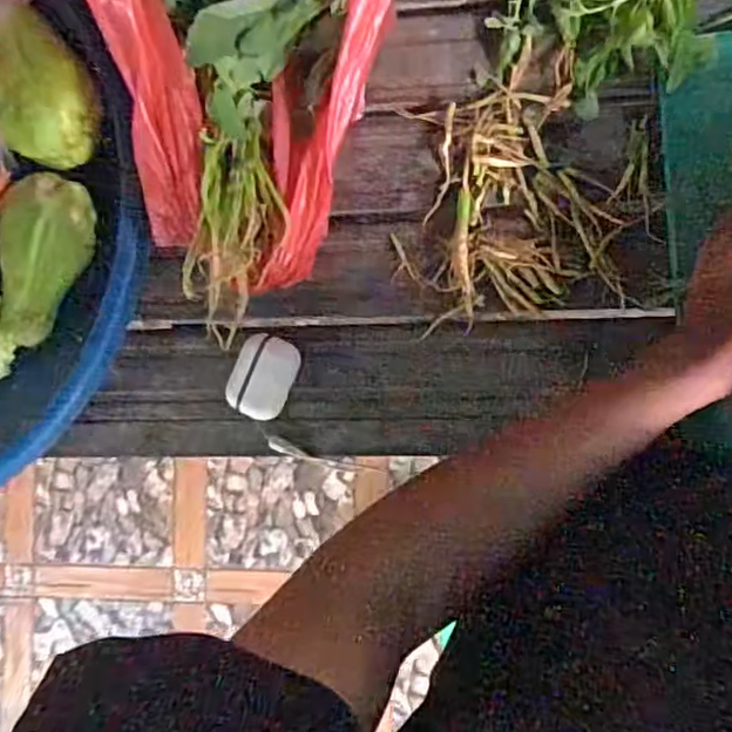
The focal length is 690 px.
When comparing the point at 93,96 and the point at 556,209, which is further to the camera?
the point at 93,96

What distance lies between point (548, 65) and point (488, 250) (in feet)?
0.48

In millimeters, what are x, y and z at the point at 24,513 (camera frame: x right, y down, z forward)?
(-740, 312, 1727)

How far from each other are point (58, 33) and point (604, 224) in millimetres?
443

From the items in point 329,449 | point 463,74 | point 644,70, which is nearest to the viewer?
point 644,70

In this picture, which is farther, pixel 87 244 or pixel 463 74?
pixel 87 244

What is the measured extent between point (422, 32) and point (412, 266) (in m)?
0.18

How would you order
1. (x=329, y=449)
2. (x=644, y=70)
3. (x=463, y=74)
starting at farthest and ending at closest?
1. (x=329, y=449)
2. (x=463, y=74)
3. (x=644, y=70)

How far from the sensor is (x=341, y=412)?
0.55 metres

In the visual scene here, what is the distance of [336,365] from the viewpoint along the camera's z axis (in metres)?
0.54

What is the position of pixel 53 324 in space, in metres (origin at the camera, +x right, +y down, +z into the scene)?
(-0.240, -0.037, 0.588)

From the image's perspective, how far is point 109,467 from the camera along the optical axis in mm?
1652

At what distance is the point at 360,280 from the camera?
53.0 centimetres

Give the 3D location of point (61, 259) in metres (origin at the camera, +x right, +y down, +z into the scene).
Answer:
(-0.225, -0.084, 0.560)

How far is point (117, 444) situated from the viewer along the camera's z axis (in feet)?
2.03

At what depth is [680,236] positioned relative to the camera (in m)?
0.46

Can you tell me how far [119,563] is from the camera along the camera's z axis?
1675 mm

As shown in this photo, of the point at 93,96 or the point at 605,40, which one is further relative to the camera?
the point at 93,96

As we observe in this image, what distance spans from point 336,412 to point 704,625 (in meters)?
0.29

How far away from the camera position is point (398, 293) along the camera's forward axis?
52.5 centimetres

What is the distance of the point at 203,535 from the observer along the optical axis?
1604mm

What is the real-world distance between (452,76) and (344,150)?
0.10 meters

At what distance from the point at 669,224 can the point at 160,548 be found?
1.45 meters
